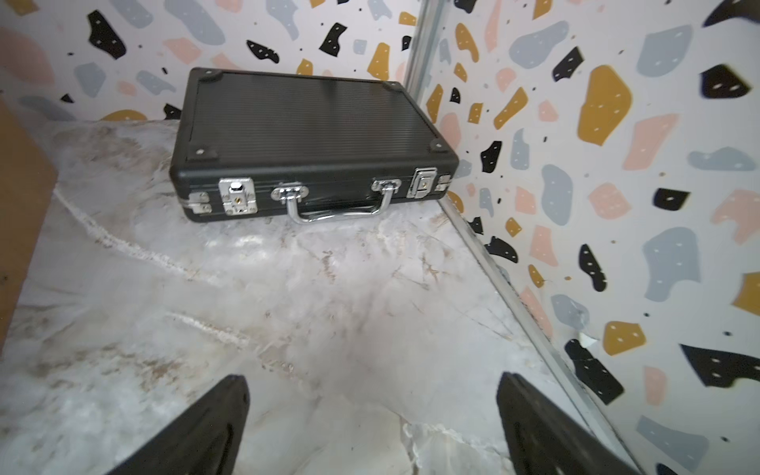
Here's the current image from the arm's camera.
how much to move the arm left or right and up or down so it lines up with the black briefcase near 304,140
In centimetres, please. Roughly is fine. -> 8 centimeters left; 5 centimeters up
Quick one: depth of the black briefcase near 304,140, in centimetres? Roughly is fine. -> Roughly 28 centimeters
